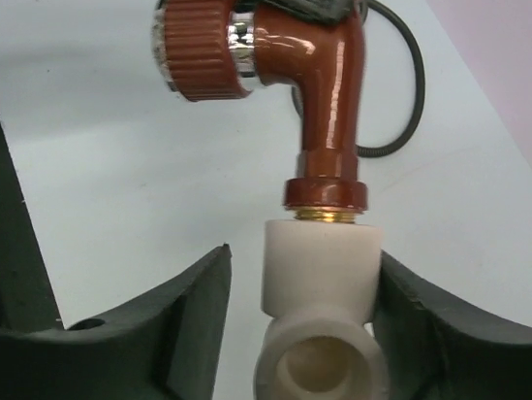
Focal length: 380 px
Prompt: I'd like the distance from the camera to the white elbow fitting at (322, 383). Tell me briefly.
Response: Measured from the camera, the white elbow fitting at (322, 383) is 11.0 centimeters away.

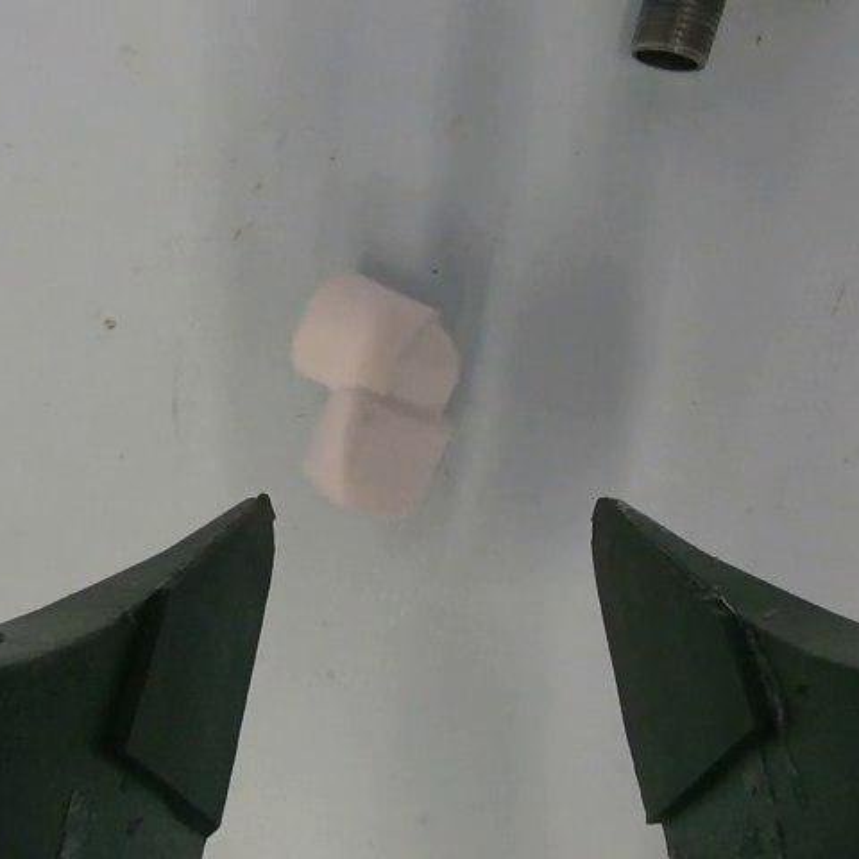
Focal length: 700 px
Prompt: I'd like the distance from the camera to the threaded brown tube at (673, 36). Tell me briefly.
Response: Measured from the camera, the threaded brown tube at (673, 36) is 17.4 centimeters away.

